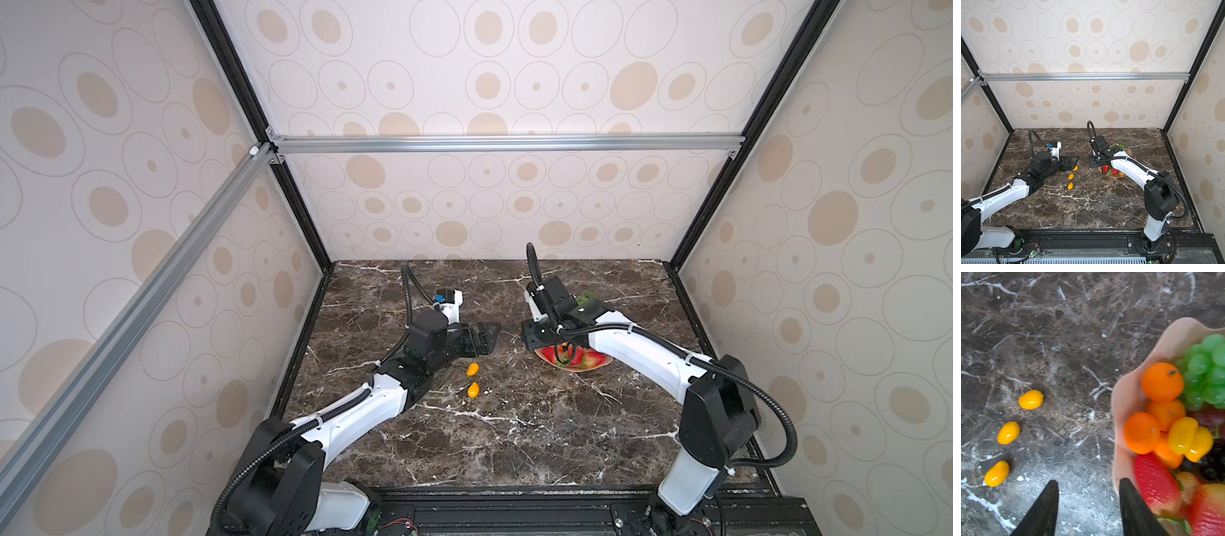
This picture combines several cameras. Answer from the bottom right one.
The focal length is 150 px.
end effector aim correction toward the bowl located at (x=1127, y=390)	4.6 cm to the right and 2.2 cm up.
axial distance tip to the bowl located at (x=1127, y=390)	9.6 cm.
